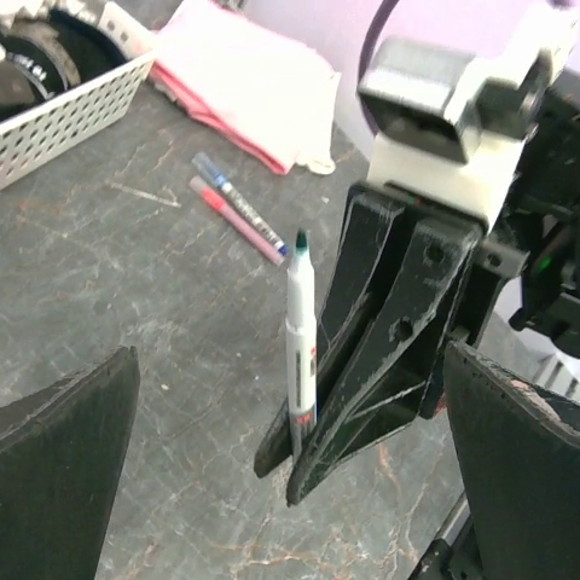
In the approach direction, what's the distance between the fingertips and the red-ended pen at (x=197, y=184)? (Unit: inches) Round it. 13in.
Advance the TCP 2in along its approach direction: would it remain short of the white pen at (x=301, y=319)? No.
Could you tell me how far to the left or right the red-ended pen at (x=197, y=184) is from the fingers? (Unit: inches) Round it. 4in left.
